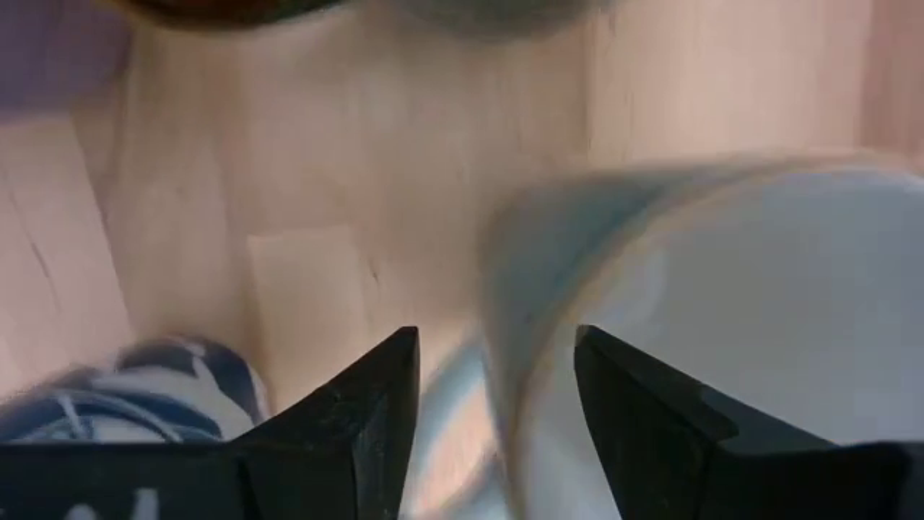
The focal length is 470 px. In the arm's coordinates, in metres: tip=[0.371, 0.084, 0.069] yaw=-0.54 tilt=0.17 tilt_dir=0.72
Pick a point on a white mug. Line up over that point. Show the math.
White mug: pixel (739, 265)
Spot straight below the gripper: (474, 271)
Offset right in the picture ≈ 0.107 m
Offset up in the picture ≈ 0.003 m
Picture right, in the arm's axes = (cos(yaw), sin(yaw)) = (cos(-0.54), sin(-0.54)) = (0.858, -0.514)
Picture up, in the arm's axes = (-sin(yaw), cos(yaw)) = (0.514, 0.858)
Move = offset right · picture right + offset up · picture up = 0.107 · (0.858, -0.514) + 0.003 · (0.514, 0.858) = (0.093, -0.052) m
New position = tip + move = (0.371, 0.084) + (0.093, -0.052) = (0.464, 0.032) m
Distance to move = √(0.093² + (-0.052)²) = 0.107 m
Lined up before moving (within 0.02 m)? 0.107 ≥ 0.02, so no
